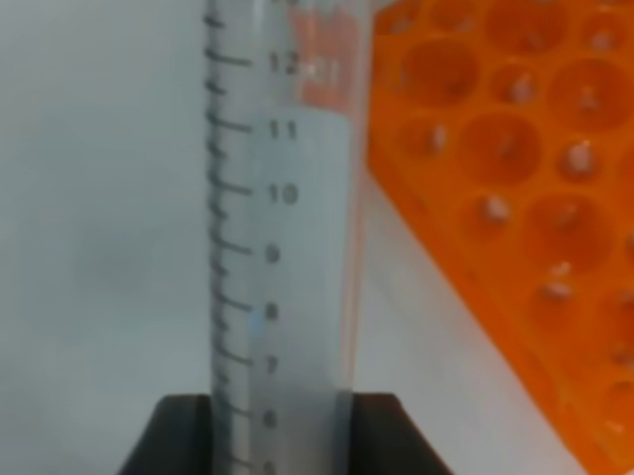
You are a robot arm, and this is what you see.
The rack at (x=583, y=151) is how far from the tube at (x=276, y=185) (millimetres)? Leave out the unit.
Answer: 250
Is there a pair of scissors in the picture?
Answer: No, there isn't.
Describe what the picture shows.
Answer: A clear tube with numbered black markings is between two dark gripper fingers, with an orange rack-like object full of round holes beside it on a pale surface.
Of the rack at (x=583, y=151) and the tube at (x=276, y=185), which one is farther from the camera?
Answer: rack
Say how far the point at (x=483, y=52) is from the point at (x=5, y=247). [millimetres] Leave out the unit.
Answer: 215
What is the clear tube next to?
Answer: The clear tube is next to an orange object full of round holes.
